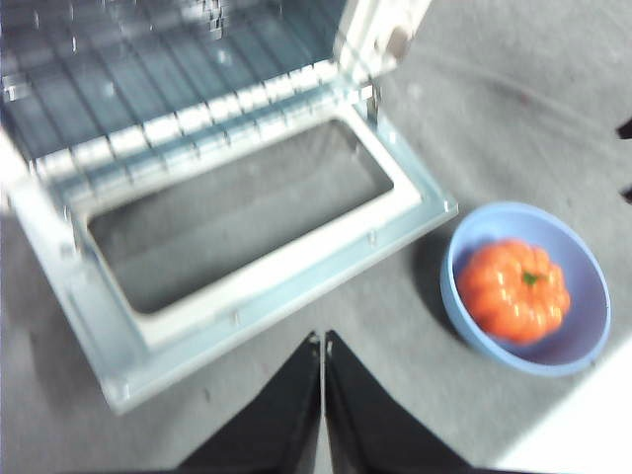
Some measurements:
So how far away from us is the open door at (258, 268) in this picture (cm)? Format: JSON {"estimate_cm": 32.1}
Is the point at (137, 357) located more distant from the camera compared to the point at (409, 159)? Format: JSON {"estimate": false}
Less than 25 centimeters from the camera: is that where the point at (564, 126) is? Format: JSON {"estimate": false}
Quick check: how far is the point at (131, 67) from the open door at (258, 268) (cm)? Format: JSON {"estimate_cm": 22.1}
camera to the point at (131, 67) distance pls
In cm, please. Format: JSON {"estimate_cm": 39.4}
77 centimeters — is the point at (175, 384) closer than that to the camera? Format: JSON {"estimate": true}
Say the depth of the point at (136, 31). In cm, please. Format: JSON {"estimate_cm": 40.5}
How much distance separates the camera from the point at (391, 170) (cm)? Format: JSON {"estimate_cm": 38.7}
